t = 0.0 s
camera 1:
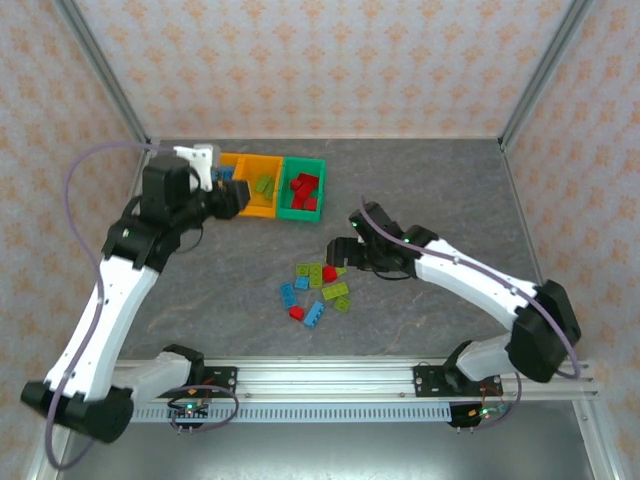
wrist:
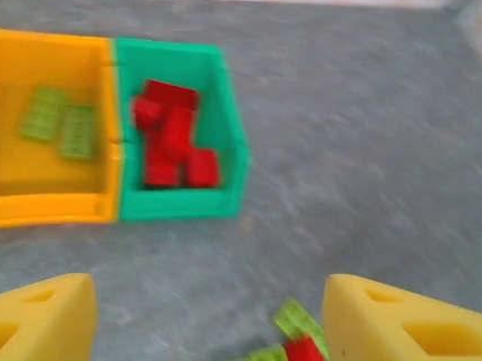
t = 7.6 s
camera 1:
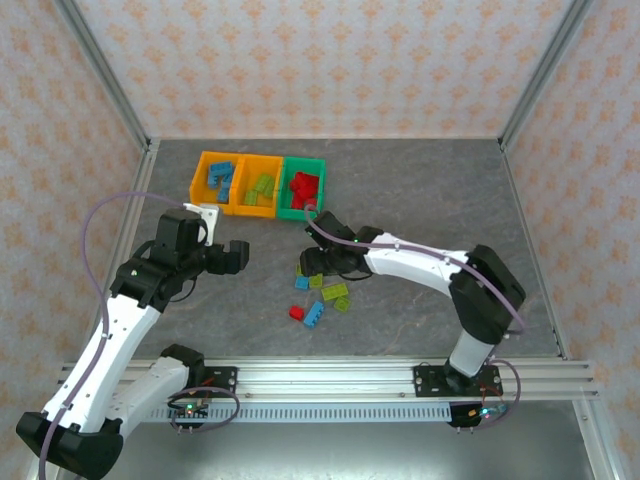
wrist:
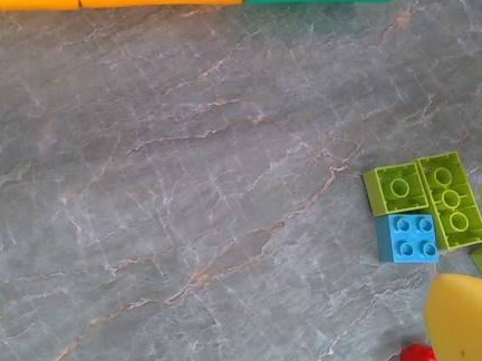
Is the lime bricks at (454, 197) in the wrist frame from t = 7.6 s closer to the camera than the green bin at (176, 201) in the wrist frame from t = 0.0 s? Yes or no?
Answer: Yes.
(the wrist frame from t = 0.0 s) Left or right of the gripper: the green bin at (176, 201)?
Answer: left
